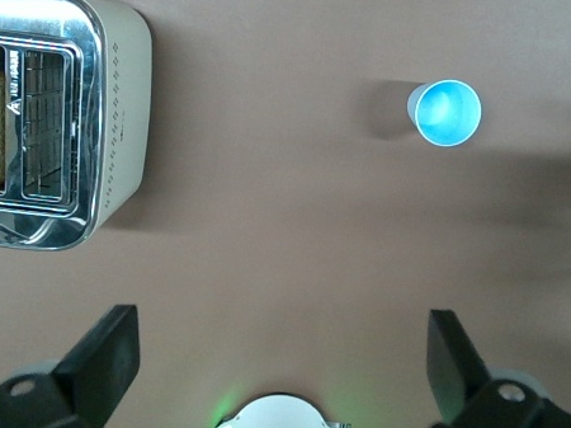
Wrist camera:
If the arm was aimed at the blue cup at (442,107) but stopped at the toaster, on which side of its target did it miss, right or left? left
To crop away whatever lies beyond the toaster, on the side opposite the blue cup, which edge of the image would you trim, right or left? left
